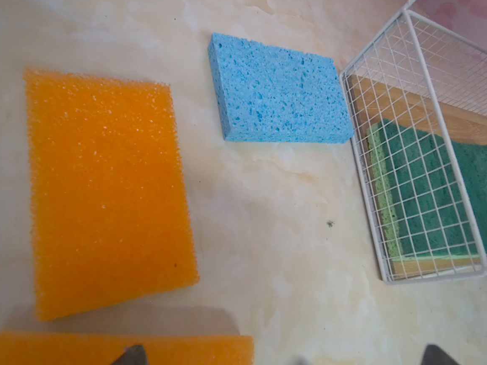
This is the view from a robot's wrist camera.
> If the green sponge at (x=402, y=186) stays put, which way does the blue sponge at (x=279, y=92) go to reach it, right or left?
right
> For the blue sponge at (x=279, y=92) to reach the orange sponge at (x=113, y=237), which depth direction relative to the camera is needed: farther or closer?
closer
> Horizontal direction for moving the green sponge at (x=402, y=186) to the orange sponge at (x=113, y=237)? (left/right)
left
